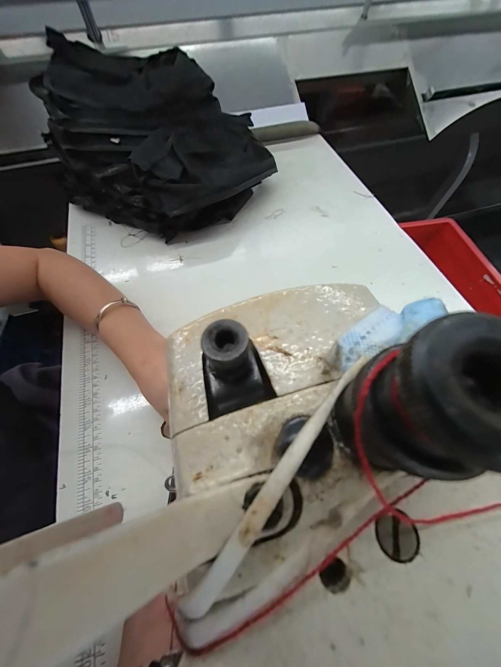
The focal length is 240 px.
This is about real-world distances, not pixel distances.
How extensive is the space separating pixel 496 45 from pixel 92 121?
1.283m

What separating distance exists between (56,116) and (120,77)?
0.132 meters

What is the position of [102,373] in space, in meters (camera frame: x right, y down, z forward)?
(-0.176, 0.048, 0.284)

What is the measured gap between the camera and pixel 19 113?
58.8 centimetres

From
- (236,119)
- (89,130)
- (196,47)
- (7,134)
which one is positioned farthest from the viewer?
(196,47)

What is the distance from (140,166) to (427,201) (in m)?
1.176

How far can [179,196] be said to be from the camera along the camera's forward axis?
343mm

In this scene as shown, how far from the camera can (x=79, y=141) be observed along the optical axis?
0.334 metres

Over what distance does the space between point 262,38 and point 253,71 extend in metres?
0.090

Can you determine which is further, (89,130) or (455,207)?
(455,207)

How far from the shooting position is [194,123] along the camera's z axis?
377 mm

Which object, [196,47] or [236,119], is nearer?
[236,119]

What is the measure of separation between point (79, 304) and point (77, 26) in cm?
91.8

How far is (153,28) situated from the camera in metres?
0.659

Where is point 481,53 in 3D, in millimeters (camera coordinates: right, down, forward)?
(740, -896, 764)

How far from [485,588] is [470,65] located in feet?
4.320

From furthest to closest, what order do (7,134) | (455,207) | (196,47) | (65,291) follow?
1. (455,207)
2. (196,47)
3. (7,134)
4. (65,291)

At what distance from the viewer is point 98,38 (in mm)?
643

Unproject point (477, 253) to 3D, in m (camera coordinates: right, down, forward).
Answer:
(0.754, -0.265, 0.793)

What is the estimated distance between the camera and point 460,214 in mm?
1252

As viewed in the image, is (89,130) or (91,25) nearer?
(89,130)

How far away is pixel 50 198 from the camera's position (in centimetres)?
43.1

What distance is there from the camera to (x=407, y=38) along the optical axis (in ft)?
2.368
